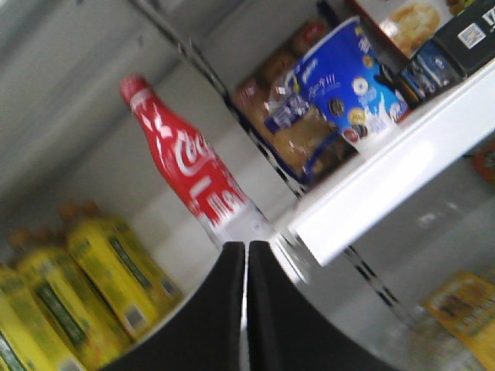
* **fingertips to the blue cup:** 9.7 cm to the right, 2.7 cm up, 26.3 cm forward
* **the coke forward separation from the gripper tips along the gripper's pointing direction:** 22.1 cm
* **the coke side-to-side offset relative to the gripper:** 5.0 cm to the left
